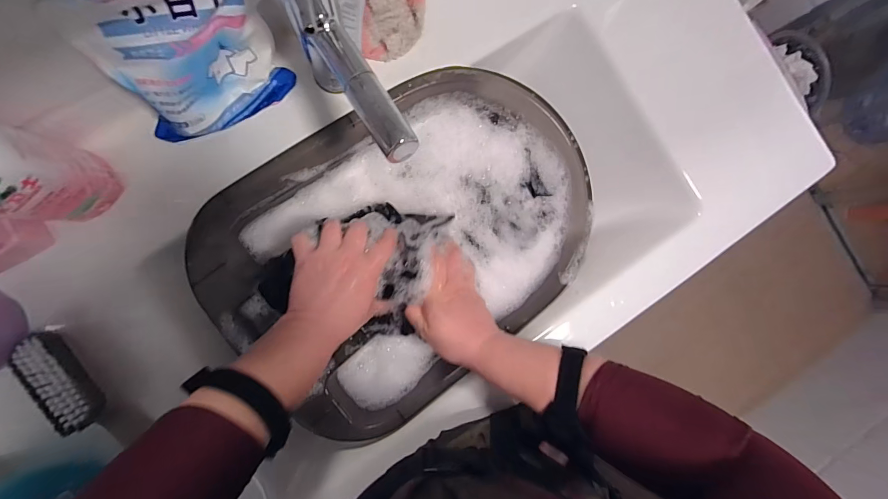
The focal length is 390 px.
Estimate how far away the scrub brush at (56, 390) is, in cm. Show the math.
Edge pixels: (24, 338), (88, 426)
Real size across the view ~ 10.4 cm
Apparent size = sqrt((88 - 24)**2 + (426 - 338)**2) = 109 px
Depth = focal length * real size / apparent size = 390 * 10.4 / 109 = 37.2 cm
